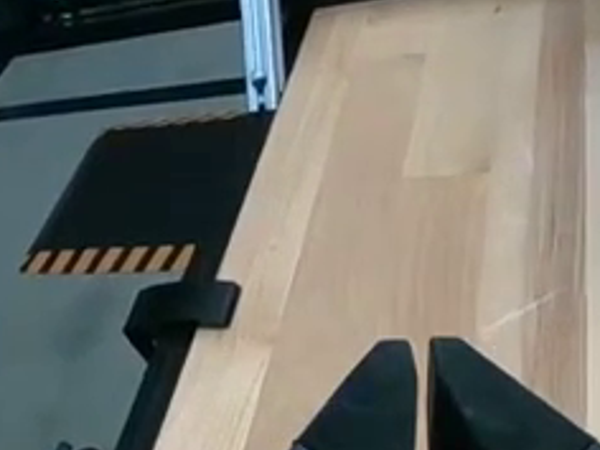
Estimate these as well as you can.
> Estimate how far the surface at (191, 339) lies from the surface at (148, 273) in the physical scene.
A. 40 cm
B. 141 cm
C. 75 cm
B
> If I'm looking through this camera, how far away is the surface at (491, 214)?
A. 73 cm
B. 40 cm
B
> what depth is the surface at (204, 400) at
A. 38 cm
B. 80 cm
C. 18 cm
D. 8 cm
A
